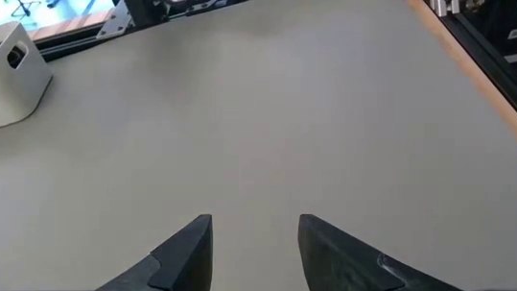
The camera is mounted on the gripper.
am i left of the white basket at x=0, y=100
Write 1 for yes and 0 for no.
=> 0
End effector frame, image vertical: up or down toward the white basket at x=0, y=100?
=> Up
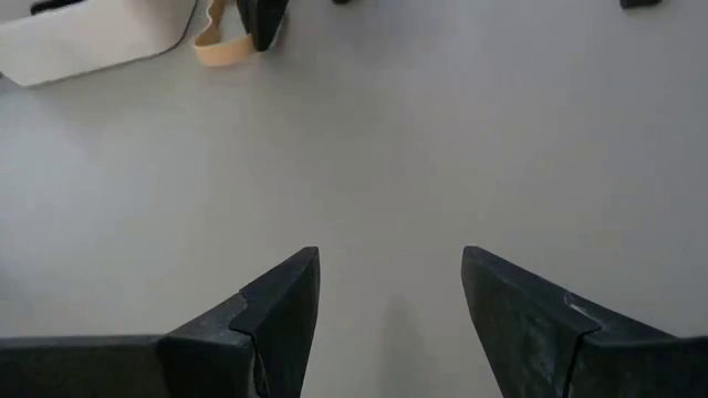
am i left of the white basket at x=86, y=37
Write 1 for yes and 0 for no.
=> 0
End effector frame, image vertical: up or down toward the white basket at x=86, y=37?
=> Up
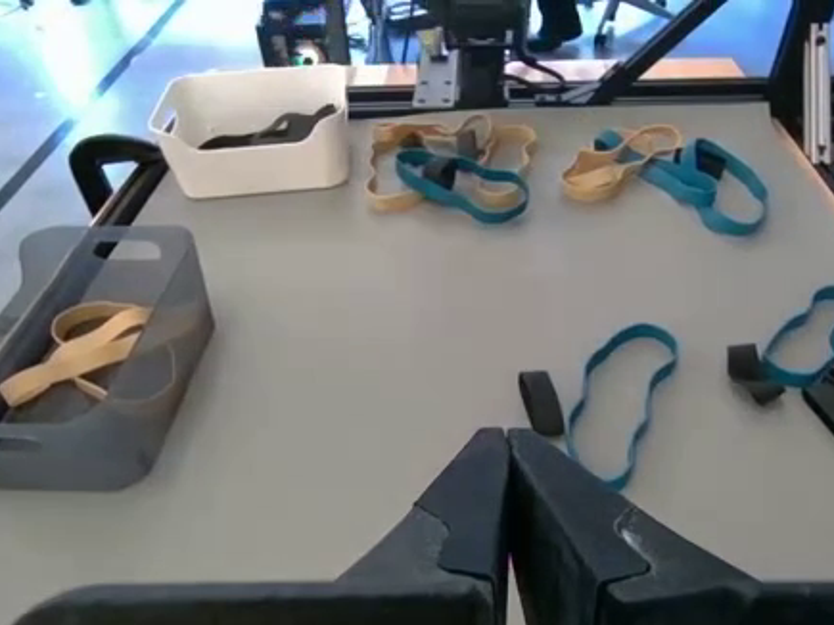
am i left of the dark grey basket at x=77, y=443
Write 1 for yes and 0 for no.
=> 0
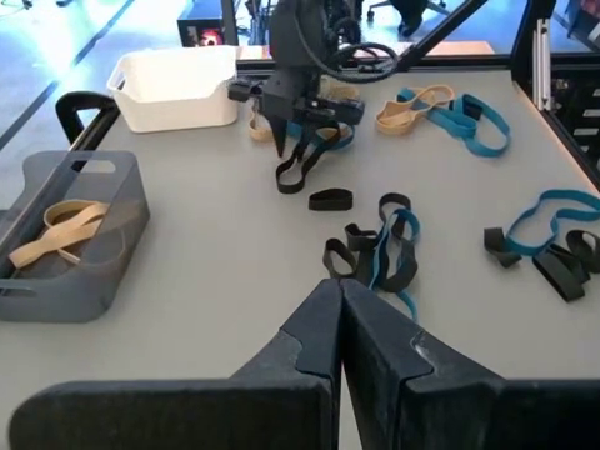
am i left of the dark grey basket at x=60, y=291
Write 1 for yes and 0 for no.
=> 0
